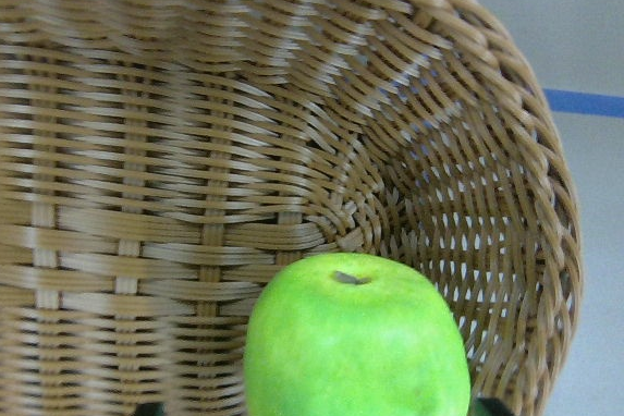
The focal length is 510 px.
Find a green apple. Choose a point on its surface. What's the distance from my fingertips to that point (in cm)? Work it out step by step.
Where the fingertips would meet: at (314, 412), depth ~ 16.0 cm
Green apple: at (356, 371), depth ~ 15.9 cm
Ahead = object depth - fingertip depth = 15.9 - 16.0 = -0.1 cm
Right of the fingertips ~ 1.3 cm
Down from the fingertips ~ -1.3 cm
Straight-line distance = sqrt(ahead**2 + right**2 + down**2) = sqrt((-0.1)**2 + 1.3**2 + (-1.3)**2) = 1.8 cm
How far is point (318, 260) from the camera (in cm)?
19.5
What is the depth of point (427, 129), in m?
0.20
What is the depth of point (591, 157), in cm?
25.9
